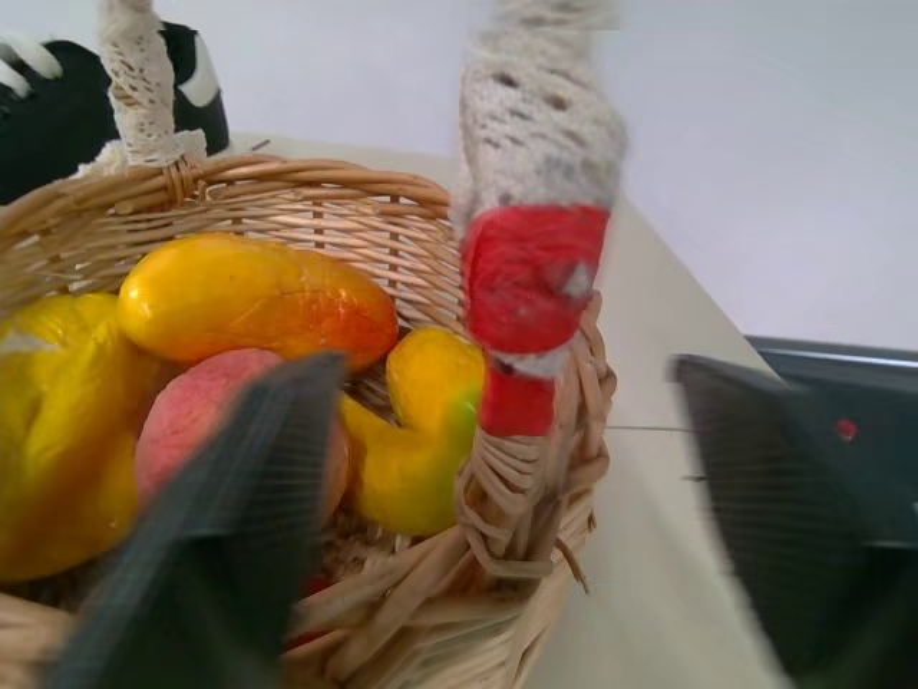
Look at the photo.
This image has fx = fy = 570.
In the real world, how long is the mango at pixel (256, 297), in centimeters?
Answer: 9.7 centimeters
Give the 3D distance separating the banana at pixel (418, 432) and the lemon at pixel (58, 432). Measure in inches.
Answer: 4.2 inches
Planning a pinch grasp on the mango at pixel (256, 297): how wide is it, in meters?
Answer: 0.039 meters
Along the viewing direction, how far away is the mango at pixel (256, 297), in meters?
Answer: 0.190 meters
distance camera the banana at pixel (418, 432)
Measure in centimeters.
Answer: 19.0 centimeters
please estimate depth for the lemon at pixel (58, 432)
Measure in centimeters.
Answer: 16.1 centimeters
